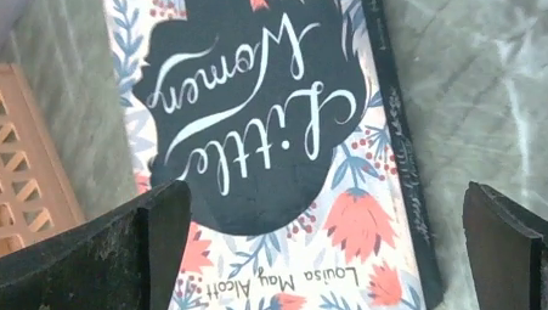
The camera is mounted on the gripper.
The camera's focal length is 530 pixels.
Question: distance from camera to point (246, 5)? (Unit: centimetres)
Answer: 22.9 centimetres from the camera.

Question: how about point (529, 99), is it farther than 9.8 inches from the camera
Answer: No.

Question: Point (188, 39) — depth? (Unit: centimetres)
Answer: Depth: 24.5 centimetres.

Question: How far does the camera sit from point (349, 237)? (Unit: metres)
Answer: Approximately 0.209 metres.

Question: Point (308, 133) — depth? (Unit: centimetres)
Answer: It's roughly 21.7 centimetres from the lens.

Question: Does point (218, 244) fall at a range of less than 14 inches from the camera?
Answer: Yes.

